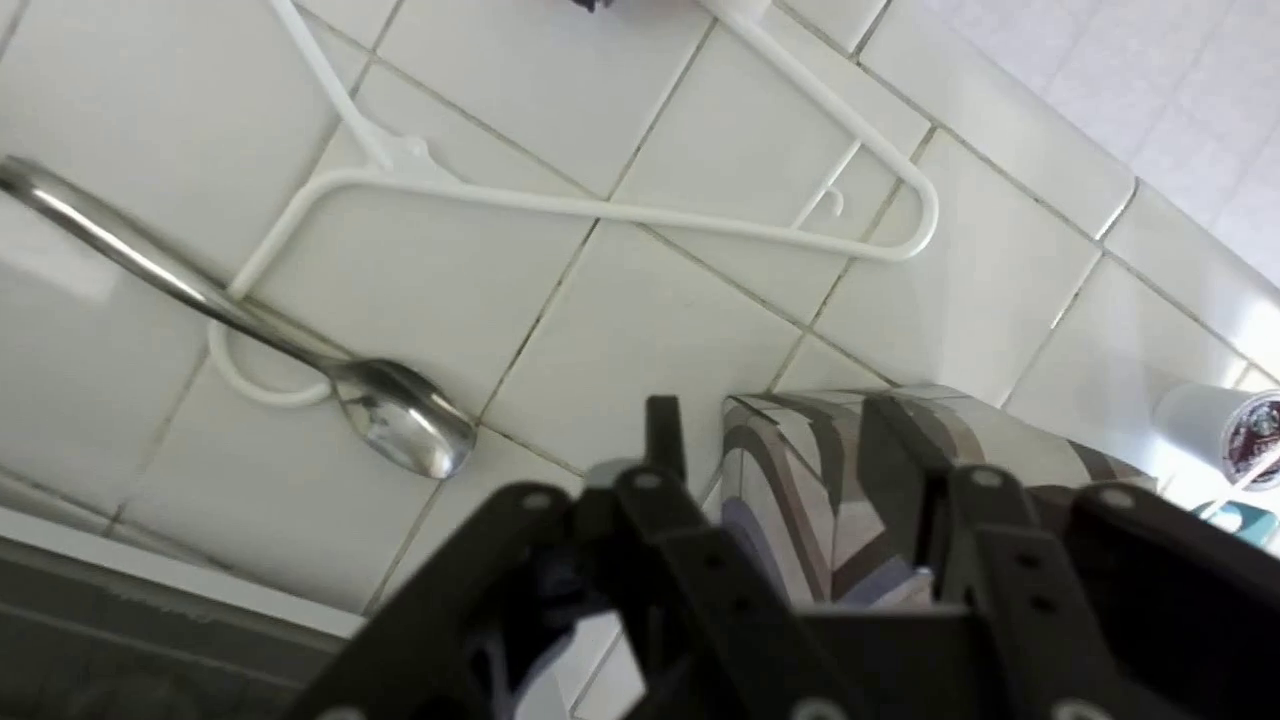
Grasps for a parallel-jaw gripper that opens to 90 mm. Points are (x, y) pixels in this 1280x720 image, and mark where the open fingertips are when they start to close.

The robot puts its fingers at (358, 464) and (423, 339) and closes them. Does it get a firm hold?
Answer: Yes

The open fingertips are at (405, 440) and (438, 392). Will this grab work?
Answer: No

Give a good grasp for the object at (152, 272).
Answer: [[328, 454], [422, 324]]

